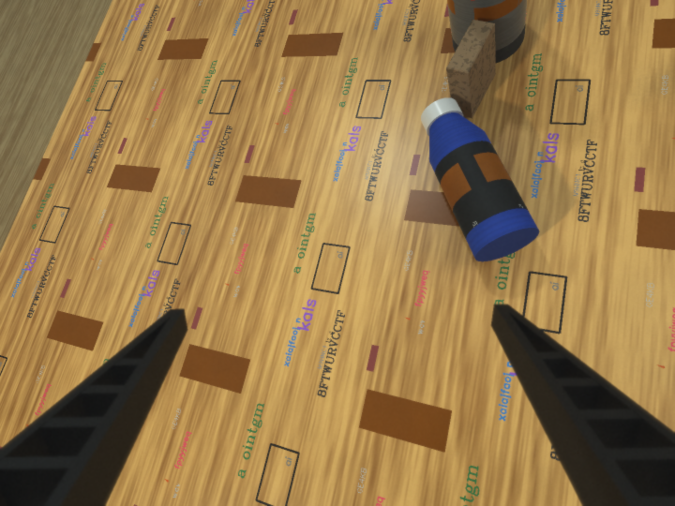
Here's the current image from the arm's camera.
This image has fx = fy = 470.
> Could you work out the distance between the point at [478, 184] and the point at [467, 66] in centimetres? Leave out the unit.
8.8
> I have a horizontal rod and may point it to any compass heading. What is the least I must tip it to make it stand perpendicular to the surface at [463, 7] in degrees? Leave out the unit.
0
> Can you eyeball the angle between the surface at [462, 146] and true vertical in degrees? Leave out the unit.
89
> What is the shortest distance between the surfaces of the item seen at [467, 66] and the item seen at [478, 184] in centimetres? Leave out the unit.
0.4
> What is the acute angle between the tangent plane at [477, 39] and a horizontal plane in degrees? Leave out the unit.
1
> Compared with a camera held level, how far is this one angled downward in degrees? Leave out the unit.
64
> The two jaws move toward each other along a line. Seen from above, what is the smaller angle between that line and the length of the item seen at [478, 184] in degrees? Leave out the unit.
73
